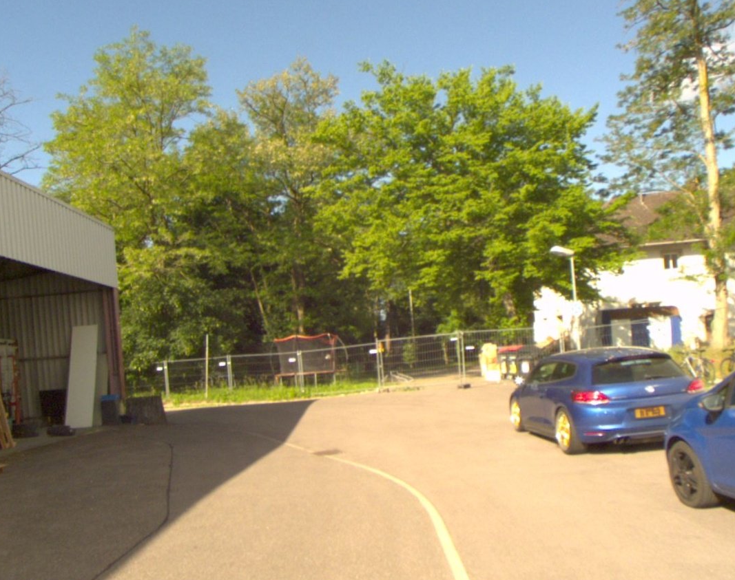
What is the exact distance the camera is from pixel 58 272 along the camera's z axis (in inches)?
564

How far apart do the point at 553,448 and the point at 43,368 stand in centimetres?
1485

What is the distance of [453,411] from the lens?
51.9 ft

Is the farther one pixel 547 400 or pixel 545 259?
pixel 545 259

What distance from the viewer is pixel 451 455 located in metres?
10.1

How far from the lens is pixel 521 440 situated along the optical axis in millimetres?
10450

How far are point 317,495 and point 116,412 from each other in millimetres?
10990

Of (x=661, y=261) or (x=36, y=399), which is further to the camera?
(x=661, y=261)

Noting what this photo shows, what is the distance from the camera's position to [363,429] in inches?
556

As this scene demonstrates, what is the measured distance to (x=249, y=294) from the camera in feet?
139

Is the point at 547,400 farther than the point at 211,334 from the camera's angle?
No

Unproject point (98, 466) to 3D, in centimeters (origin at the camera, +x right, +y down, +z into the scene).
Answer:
(-460, 302, 1023)

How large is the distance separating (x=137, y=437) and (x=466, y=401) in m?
9.39

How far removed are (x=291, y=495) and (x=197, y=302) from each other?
22.6 metres

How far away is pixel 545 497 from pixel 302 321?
30.9 m

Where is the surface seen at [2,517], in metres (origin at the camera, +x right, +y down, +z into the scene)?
(-4.22, 2.63, 6.78)

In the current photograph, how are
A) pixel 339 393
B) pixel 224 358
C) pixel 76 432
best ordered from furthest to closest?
pixel 224 358
pixel 339 393
pixel 76 432

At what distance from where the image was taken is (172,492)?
7796 mm

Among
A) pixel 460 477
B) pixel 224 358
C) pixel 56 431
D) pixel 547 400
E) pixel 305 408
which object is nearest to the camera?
pixel 460 477

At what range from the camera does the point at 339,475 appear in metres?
8.87

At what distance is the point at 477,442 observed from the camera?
1127 cm

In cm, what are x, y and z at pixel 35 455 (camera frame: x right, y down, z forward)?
(-665, 331, 1192)

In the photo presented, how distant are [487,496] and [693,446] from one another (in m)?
2.70
